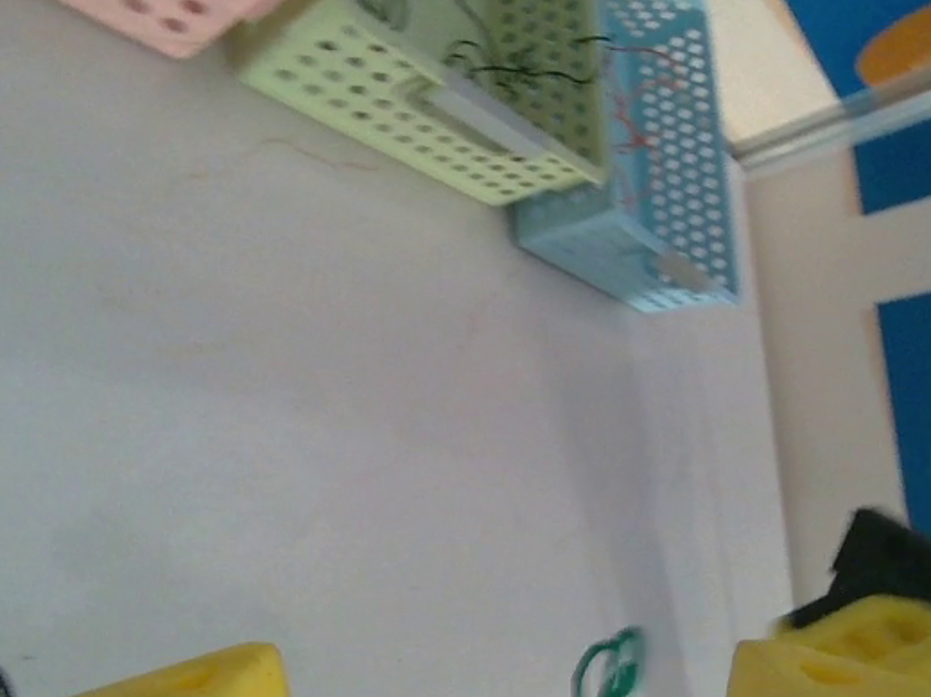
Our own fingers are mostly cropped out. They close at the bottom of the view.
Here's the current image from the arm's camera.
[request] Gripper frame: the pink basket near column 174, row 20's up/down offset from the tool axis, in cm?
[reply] 9.3 centimeters up
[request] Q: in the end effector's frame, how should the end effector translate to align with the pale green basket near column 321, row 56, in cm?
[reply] 7.8 centimeters to the left, 8.0 centimeters up
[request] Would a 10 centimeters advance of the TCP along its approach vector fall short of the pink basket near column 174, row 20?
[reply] Yep
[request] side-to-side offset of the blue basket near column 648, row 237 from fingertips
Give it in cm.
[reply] 9.2 centimeters to the right
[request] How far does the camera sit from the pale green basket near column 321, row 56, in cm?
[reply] ~30.1 centimeters
